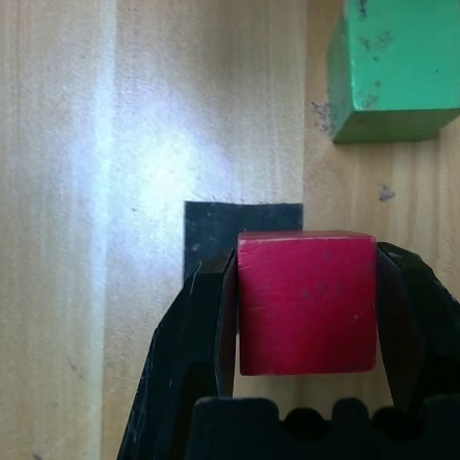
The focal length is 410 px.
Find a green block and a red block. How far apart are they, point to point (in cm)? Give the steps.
Green block: pixel (397, 59), depth ≈ 13.1 cm
Red block: pixel (306, 282), depth ≈ 11.4 cm
Offset across the image ≈ 7.7 cm
Depth offset = 13.1 - 11.4 = 1.7 cm
Distance = √(offset across the image² + depth offset²) = √(7.7² + 1.7²) = 7.9 cm
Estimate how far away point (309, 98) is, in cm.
16.8
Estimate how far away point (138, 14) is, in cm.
16.7
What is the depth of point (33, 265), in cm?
16.0
